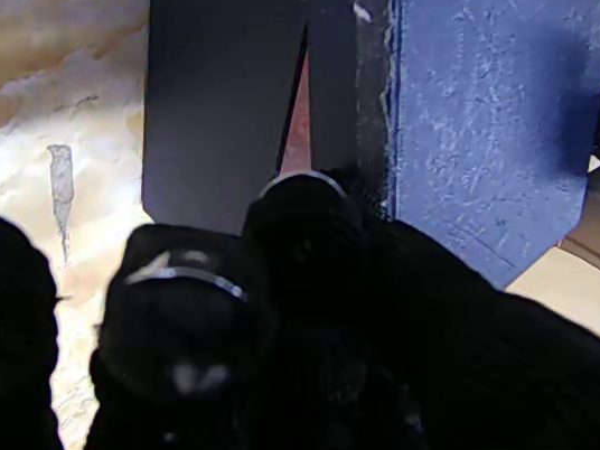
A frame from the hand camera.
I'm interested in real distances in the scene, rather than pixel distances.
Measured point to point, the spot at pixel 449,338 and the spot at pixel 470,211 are 3 inches apart.
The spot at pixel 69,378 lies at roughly 13 inches from the camera.
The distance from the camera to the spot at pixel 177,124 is 9 inches.
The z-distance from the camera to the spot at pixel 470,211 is 6 inches.
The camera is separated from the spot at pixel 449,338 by 3 inches.
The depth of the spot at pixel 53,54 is 8 inches.
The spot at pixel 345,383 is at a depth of 4 inches.
